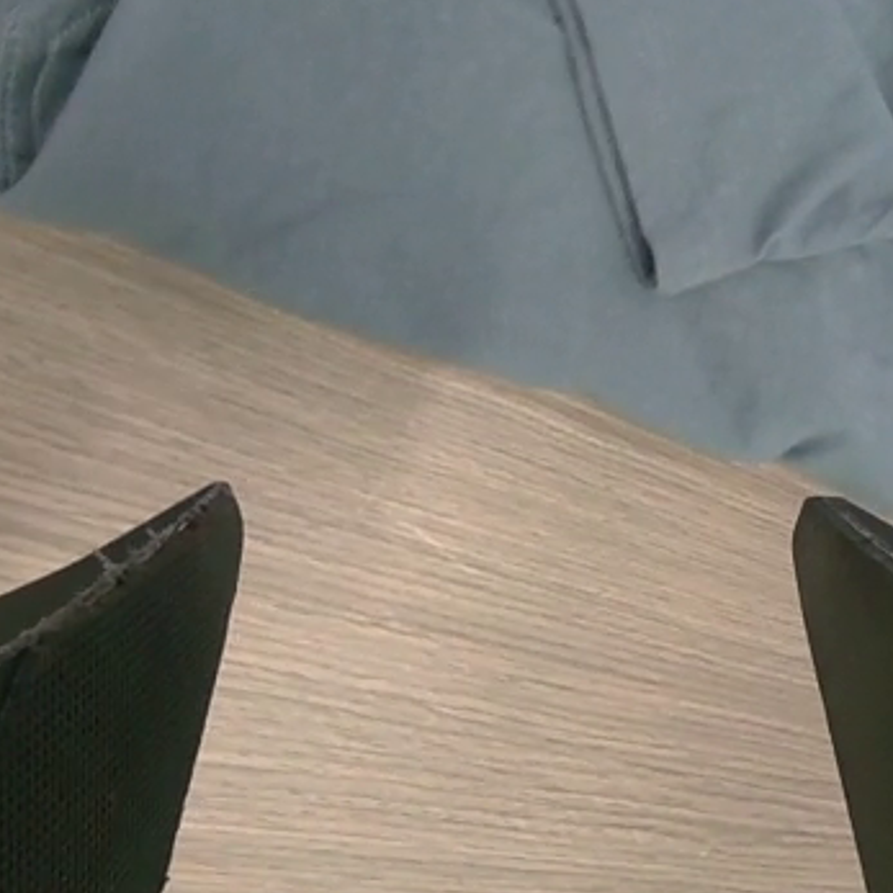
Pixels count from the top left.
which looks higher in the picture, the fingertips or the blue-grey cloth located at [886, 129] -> The blue-grey cloth located at [886, 129]
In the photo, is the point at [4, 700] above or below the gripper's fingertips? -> Below
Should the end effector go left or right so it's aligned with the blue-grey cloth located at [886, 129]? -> right
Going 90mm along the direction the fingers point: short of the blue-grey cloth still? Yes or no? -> Yes
